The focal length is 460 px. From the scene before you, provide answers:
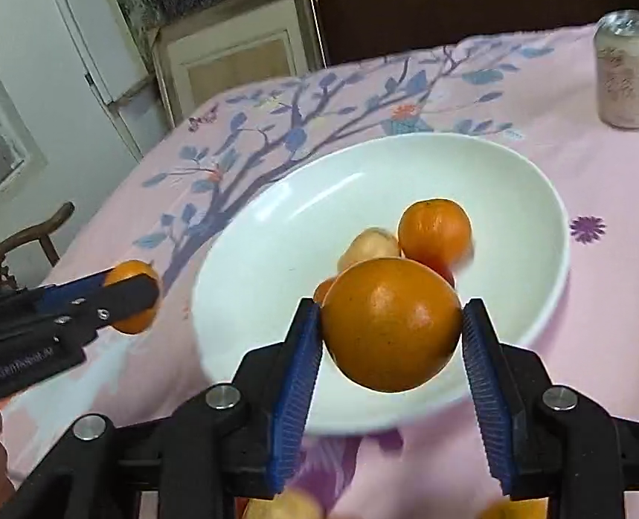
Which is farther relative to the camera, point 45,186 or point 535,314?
point 45,186

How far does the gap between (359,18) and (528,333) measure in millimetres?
1089

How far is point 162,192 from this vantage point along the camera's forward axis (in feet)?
1.793

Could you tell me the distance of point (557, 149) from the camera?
335 mm

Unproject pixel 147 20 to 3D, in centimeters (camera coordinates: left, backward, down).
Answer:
(65.3, -140.7, -82.1)

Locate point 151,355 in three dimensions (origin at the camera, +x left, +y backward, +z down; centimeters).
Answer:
(14.0, -35.6, 8.1)

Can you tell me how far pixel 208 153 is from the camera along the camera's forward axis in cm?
58.3

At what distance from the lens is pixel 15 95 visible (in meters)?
1.085

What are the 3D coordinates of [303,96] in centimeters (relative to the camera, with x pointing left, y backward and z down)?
(2.5, -58.6, -21.6)

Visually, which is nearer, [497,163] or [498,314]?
[498,314]

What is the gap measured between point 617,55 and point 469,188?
16.6 centimetres

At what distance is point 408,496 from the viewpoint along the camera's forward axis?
0.681ft

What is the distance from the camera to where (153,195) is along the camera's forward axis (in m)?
0.552

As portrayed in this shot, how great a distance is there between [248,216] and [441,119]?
0.695ft

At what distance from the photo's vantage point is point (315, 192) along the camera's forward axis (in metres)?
0.388

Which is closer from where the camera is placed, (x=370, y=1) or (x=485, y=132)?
(x=485, y=132)

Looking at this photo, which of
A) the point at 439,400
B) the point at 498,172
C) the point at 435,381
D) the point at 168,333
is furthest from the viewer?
the point at 168,333

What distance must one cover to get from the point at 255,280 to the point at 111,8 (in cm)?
142.1

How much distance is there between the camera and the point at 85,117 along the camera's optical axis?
51.30 inches

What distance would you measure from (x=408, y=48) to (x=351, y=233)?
90.8 centimetres

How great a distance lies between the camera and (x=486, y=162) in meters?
0.318

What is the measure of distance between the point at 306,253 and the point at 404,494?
0.654ft

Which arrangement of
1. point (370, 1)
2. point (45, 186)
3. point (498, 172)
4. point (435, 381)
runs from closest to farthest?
point (435, 381), point (498, 172), point (370, 1), point (45, 186)
